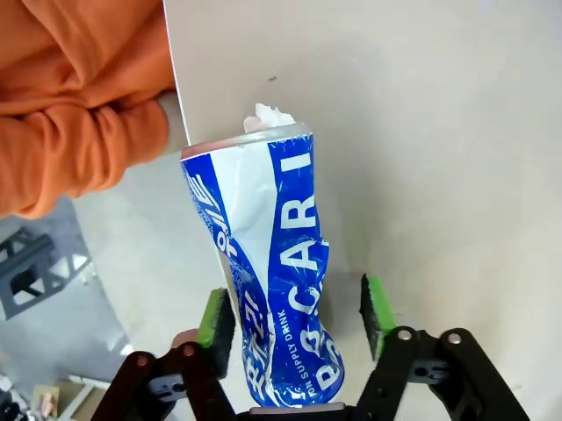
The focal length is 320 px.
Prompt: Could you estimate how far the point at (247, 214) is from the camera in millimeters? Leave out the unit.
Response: 102

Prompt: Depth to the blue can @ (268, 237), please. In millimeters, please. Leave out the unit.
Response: 108

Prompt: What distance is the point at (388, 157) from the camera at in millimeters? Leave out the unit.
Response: 139

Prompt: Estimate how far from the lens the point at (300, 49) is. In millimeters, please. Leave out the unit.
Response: 130

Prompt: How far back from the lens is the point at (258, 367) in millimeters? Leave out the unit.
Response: 131

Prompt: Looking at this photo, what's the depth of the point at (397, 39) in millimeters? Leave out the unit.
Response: 121

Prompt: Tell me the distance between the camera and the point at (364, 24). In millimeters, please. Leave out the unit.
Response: 121

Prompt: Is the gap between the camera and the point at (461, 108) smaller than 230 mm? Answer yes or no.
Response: Yes

